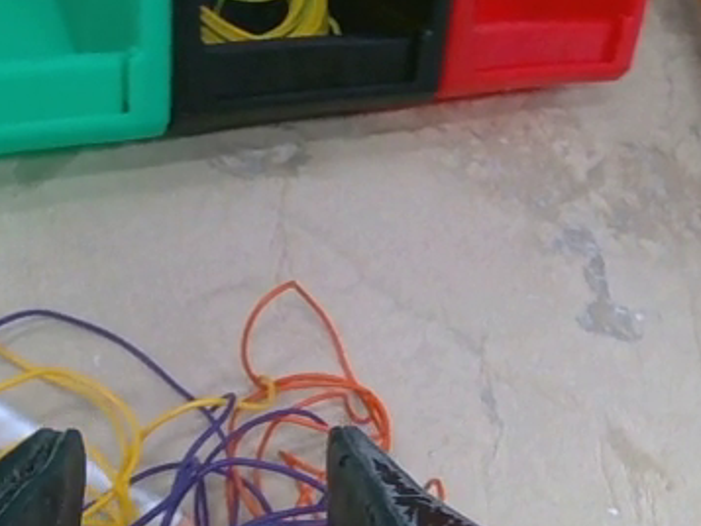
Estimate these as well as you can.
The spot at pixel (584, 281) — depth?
0.387 meters

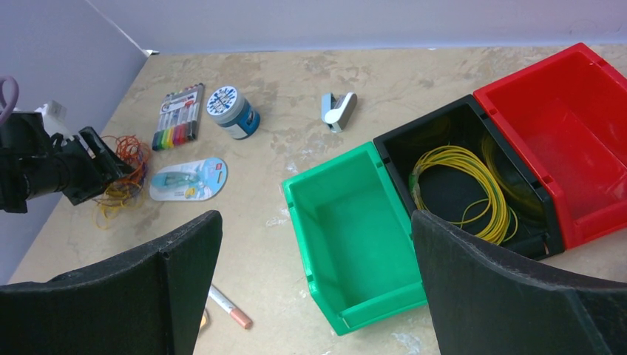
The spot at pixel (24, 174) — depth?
0.418 meters

